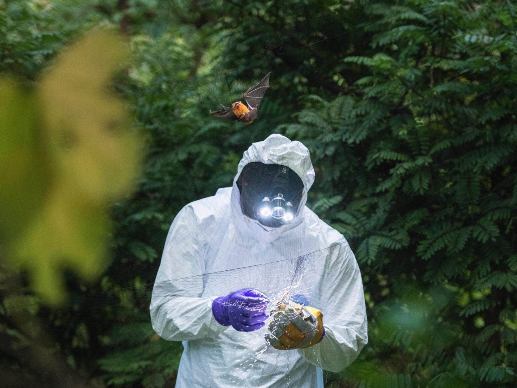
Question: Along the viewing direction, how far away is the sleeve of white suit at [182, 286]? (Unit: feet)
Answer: 7.6

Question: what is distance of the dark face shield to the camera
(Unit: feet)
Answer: 7.6

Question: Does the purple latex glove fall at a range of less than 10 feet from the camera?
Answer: Yep

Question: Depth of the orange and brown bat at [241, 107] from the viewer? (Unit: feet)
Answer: 8.1

